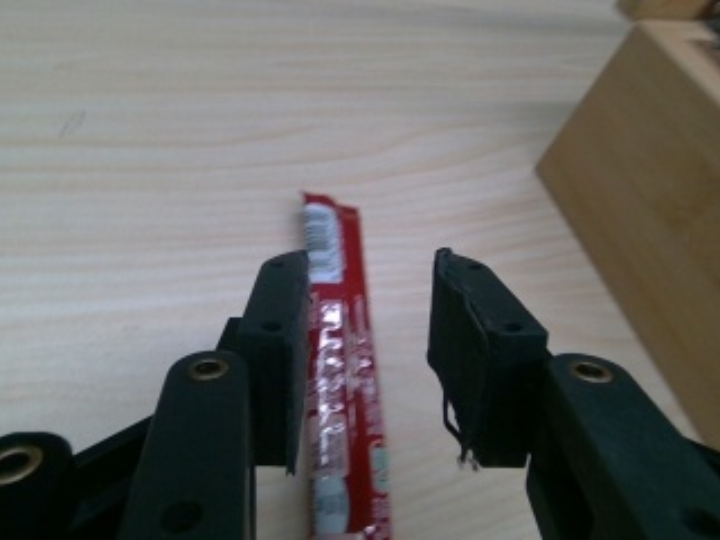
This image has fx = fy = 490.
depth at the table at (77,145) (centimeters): 18.6
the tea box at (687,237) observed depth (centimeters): 17.0
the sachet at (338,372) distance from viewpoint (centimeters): 13.8
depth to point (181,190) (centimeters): 18.4
